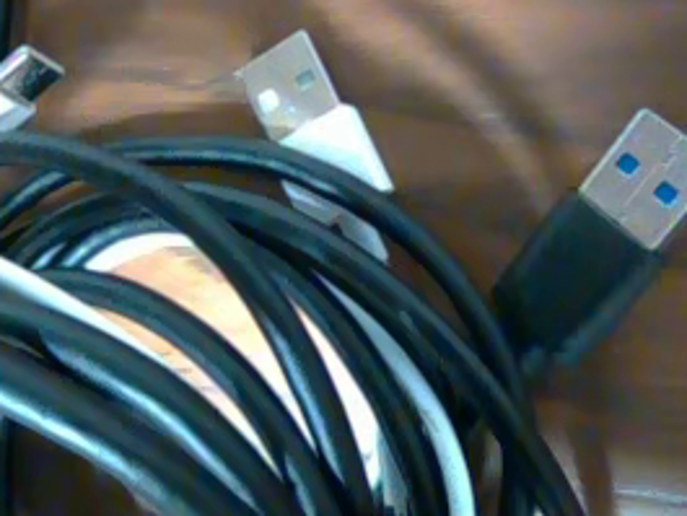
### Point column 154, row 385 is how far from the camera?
0.08 m

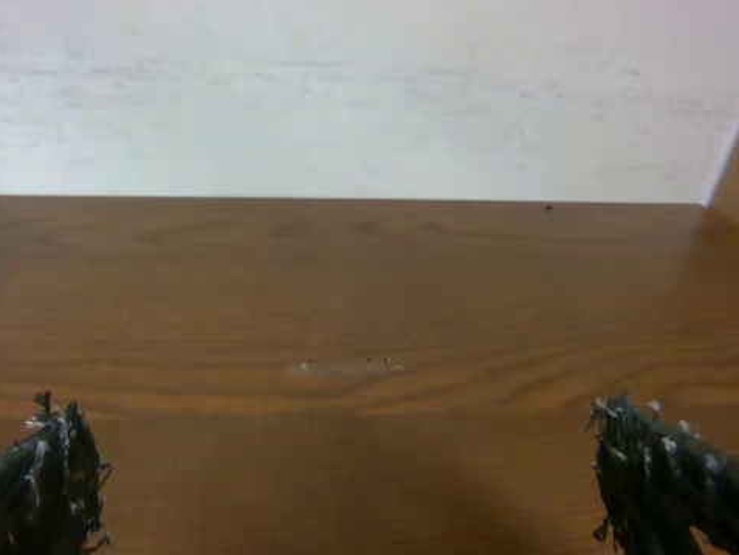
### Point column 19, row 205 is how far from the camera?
0.55 m

